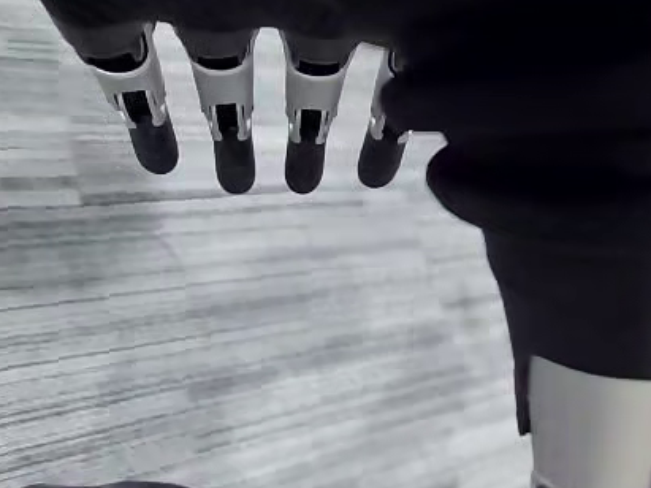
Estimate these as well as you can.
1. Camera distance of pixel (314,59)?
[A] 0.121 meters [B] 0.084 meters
A
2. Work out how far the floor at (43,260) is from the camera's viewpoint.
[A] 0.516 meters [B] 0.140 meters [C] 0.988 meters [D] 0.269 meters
A
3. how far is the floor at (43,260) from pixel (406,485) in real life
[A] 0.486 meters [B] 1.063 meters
A
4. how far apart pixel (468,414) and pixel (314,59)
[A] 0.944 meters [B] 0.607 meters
B
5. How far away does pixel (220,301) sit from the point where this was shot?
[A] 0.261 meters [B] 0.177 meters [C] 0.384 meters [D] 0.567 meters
D
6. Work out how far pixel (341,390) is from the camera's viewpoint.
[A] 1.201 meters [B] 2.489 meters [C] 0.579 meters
C
